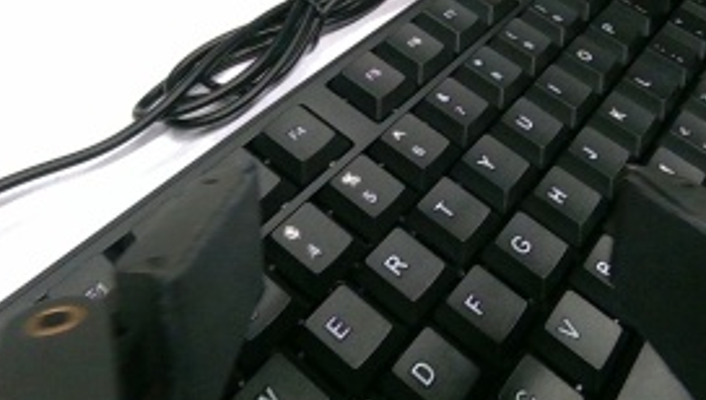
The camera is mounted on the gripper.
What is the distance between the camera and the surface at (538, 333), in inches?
approx. 4.7 in
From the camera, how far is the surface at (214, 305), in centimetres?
approx. 7.7 cm
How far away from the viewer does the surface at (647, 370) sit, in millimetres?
approx. 118 mm
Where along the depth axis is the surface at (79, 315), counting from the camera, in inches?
approx. 2.6 in
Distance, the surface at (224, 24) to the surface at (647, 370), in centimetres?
approx. 16.2 cm
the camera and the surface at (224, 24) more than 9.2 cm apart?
yes
